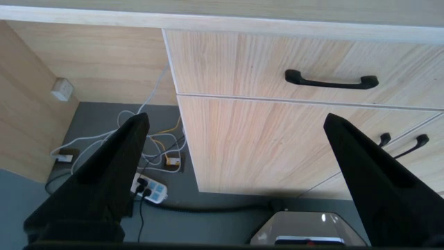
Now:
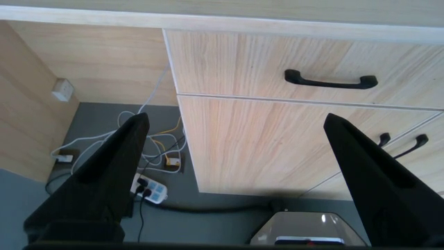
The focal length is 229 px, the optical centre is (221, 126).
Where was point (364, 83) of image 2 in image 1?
[365, 83]
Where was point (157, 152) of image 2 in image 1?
[157, 152]
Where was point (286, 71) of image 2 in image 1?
[286, 72]
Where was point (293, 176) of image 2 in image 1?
[293, 175]
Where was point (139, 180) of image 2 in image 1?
[139, 179]
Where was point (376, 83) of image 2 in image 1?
[377, 83]
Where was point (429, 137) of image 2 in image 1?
[430, 137]
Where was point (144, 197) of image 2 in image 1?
[144, 197]
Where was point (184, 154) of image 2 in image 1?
[184, 154]
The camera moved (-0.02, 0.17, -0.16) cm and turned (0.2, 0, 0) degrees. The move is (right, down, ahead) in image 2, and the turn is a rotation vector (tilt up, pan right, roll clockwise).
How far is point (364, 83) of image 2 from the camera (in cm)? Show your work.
In image 1: (365, 83)
Lens distortion: small
With the camera's turn undone = (365, 83) rotated by (-0.2, 0, 0) degrees = (365, 84)
Disparity in x = 365 - 364 = 1 px, too small to triangulate
Depth ≈ 29.1 cm
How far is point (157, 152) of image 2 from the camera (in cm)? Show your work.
In image 1: (157, 152)
Lens distortion: small
With the camera's turn undone = (157, 152) rotated by (-0.2, 0, 0) degrees = (157, 153)
Disparity in y = 153 - 152 = 1 px, too small to triangulate
Depth ≈ 97.7 cm
